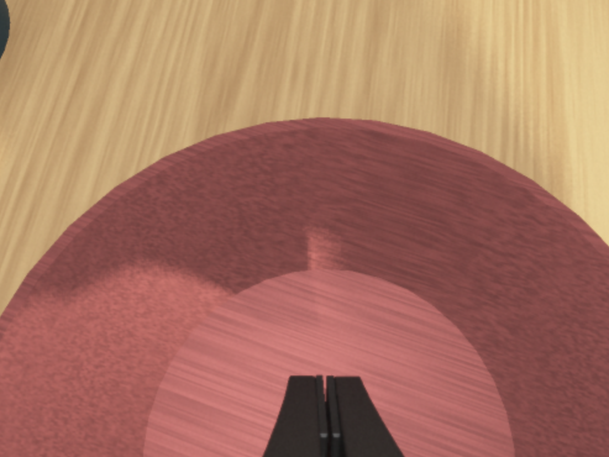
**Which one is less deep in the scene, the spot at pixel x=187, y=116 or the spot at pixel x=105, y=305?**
the spot at pixel x=105, y=305

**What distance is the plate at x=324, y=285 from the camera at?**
0.142 metres

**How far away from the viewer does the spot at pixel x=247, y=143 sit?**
0.133 metres

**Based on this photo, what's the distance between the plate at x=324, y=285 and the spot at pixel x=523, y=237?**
0.052 metres

